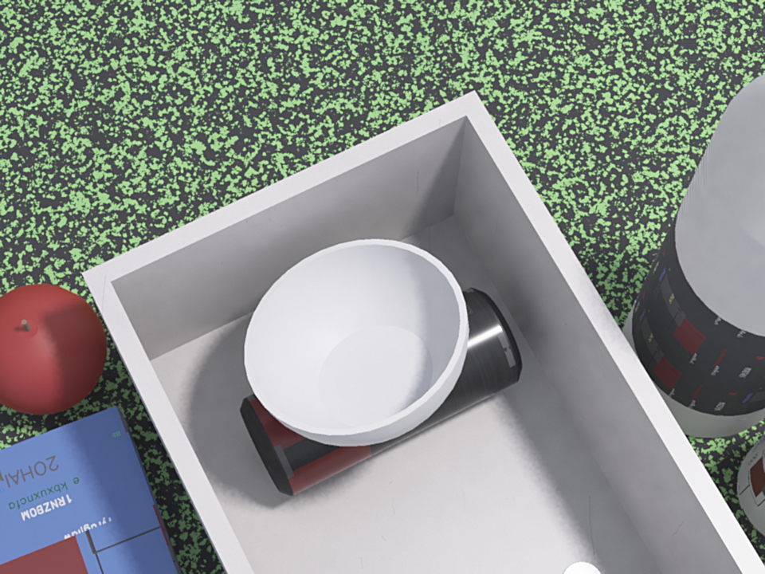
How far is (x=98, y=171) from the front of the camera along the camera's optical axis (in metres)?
0.844

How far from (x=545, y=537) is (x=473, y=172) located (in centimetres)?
18.4

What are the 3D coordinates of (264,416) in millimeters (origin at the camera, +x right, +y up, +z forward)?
(-56, -61, 738)

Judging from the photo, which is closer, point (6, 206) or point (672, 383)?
point (672, 383)

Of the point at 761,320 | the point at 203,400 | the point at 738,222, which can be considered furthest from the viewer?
the point at 203,400

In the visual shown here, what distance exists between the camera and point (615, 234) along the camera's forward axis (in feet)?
2.735

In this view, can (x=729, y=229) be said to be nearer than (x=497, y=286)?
Yes

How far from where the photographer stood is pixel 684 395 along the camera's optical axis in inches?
29.43

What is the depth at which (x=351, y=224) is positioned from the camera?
773mm

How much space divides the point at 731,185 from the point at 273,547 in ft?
1.018

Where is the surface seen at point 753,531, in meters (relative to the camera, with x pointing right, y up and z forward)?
(0.185, -0.122, 0.777)

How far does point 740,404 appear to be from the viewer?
738mm

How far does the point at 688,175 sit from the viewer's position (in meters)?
0.847

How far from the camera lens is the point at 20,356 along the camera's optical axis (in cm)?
74.4

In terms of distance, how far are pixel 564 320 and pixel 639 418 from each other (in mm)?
65

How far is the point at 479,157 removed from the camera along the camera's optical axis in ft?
2.415

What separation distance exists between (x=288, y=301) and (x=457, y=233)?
0.128 metres

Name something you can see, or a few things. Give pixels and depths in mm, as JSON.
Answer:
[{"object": "bowl", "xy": [358, 342], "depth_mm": 749}]
